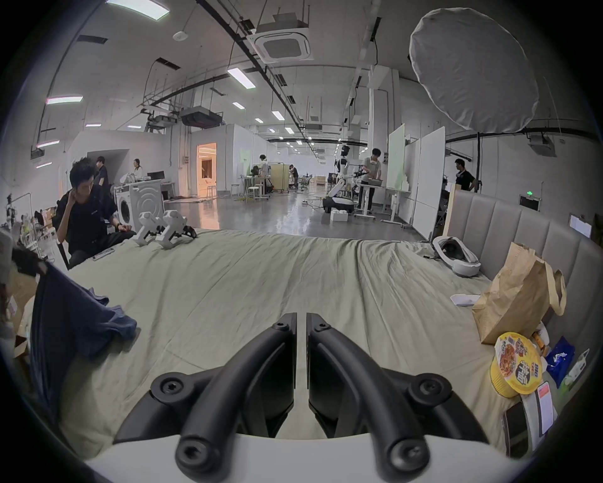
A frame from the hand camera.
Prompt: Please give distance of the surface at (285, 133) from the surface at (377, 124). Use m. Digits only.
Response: 3.674

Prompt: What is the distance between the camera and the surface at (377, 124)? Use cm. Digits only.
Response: 459.0

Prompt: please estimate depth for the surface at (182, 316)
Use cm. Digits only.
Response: 34.2

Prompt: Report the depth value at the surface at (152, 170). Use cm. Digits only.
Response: 484.4

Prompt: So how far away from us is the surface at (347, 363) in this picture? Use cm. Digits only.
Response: 6.1

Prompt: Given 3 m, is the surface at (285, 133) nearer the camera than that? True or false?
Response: false

